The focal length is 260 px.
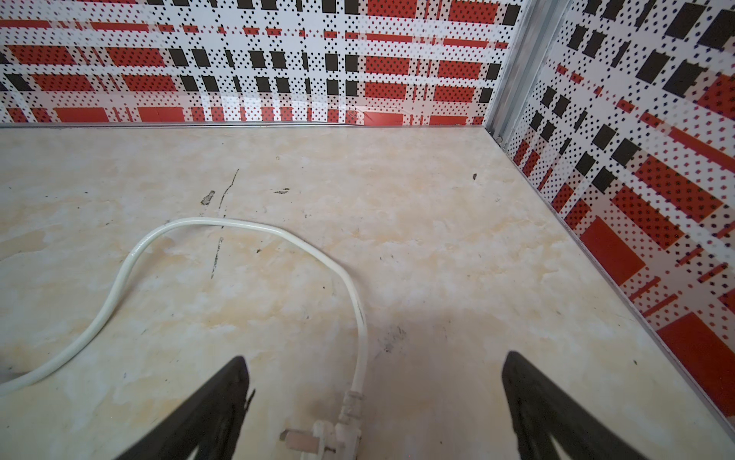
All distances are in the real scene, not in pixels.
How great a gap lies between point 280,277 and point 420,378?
130 mm

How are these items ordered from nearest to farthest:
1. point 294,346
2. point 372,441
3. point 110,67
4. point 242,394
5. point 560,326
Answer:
1. point 242,394
2. point 372,441
3. point 294,346
4. point 560,326
5. point 110,67

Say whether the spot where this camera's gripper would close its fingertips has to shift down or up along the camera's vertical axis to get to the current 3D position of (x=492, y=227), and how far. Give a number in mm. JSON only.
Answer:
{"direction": "up", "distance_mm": 47}

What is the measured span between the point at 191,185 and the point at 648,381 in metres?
0.430

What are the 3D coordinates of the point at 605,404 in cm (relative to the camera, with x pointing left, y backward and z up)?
(-15.1, -16.7, -10.9)

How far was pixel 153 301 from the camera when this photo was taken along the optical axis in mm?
196

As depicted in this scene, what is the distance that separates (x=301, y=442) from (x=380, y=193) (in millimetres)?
219

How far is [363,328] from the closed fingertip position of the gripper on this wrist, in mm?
87

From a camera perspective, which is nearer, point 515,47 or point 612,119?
point 612,119

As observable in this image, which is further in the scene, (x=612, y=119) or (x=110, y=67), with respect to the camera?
(x=110, y=67)

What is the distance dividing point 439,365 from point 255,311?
5.47 inches

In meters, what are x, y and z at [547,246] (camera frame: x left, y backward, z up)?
(-0.173, -0.254, -0.021)

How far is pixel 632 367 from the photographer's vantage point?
0.600ft

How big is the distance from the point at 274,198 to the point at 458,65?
13.37 inches

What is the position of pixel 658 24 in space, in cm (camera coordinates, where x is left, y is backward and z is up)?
(-26.8, -24.0, 17.5)

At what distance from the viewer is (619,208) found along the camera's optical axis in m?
0.281

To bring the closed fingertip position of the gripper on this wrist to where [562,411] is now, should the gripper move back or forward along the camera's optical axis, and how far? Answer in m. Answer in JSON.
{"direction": "back", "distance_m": 0.028}

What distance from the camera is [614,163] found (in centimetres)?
28.5

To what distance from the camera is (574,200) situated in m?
0.336

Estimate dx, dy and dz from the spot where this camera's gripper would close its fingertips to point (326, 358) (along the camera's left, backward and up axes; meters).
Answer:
(0.030, -0.081, -0.036)

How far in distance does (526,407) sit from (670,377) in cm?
19.5

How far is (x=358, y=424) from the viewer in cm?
14.0

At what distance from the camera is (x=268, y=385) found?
164mm

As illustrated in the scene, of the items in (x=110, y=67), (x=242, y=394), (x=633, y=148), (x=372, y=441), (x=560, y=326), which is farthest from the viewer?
(x=110, y=67)

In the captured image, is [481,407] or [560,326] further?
[560,326]

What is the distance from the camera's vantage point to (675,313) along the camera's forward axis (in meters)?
0.238

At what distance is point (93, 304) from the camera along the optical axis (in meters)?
0.192
